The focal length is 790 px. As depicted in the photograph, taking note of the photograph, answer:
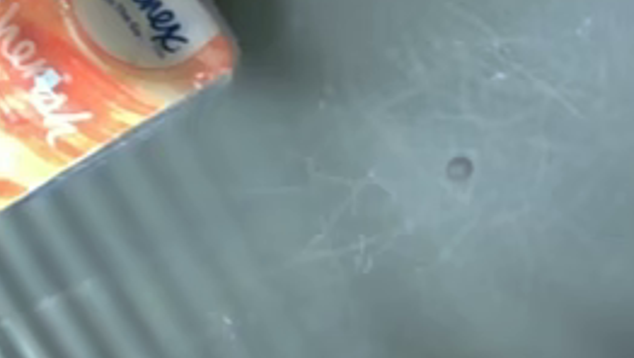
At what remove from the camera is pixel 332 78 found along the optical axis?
21.4cm

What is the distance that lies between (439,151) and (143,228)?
0.279ft

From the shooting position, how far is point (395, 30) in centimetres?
21.0

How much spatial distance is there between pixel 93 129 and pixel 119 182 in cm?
4.1

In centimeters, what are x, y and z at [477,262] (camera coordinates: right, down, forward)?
(4.3, 2.3, 23.4)

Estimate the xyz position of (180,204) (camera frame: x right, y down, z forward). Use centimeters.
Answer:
(-3.9, 0.7, 22.2)

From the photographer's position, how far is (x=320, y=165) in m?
0.221

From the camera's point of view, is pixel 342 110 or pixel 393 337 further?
pixel 393 337

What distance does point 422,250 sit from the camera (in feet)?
0.760

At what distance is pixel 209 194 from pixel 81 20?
0.069 metres

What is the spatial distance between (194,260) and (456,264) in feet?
0.242

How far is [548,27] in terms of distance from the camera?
0.214m

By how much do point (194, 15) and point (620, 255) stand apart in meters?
0.137

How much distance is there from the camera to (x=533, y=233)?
0.232 metres

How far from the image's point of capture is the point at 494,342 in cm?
24.3

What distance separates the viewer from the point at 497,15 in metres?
0.212

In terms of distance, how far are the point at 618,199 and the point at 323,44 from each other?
3.56 inches

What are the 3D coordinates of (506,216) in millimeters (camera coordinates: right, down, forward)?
(50, 10, 230)

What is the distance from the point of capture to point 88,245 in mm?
225
